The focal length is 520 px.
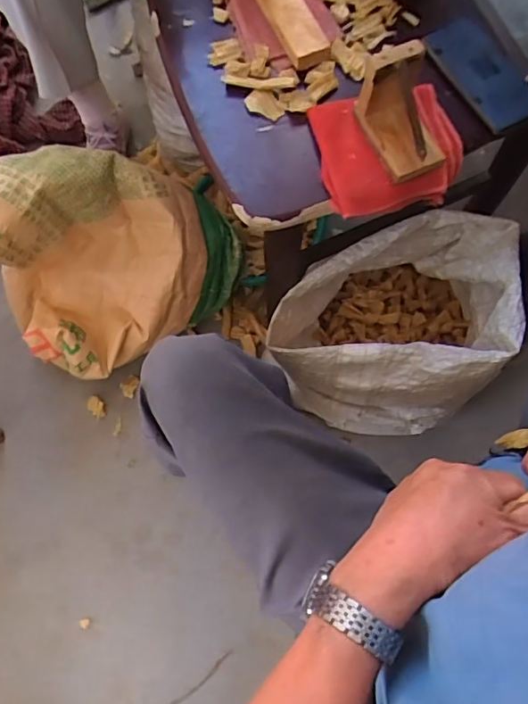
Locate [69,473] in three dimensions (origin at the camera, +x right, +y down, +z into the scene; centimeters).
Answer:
(-35.7, 22.2, 92.5)

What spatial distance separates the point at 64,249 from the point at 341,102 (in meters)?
0.488

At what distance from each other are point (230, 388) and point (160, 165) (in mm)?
783

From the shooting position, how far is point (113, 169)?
745 millimetres

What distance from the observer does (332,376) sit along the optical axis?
26.98 inches

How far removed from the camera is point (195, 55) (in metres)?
0.660

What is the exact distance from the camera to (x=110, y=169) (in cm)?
74.0

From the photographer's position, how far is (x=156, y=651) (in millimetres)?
844

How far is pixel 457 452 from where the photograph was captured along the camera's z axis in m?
0.954

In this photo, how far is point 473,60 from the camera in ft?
2.250

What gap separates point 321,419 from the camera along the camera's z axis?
94.2cm

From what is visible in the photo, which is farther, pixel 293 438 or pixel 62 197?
pixel 62 197

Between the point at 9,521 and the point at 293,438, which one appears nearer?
the point at 293,438

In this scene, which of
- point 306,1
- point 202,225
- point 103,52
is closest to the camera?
point 306,1

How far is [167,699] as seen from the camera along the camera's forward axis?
2.689 ft

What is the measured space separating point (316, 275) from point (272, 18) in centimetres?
32.8

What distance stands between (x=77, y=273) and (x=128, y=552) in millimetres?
502

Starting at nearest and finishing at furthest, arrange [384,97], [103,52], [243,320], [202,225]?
[384,97] → [202,225] → [243,320] → [103,52]

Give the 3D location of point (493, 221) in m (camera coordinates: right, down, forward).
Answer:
(0.332, -0.187, 0.764)

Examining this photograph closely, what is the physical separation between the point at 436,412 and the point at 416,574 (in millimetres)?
513

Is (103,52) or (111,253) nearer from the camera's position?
(111,253)

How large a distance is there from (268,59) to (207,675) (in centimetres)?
92.2

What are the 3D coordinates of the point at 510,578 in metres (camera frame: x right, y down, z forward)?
(0.120, 0.111, 0.249)
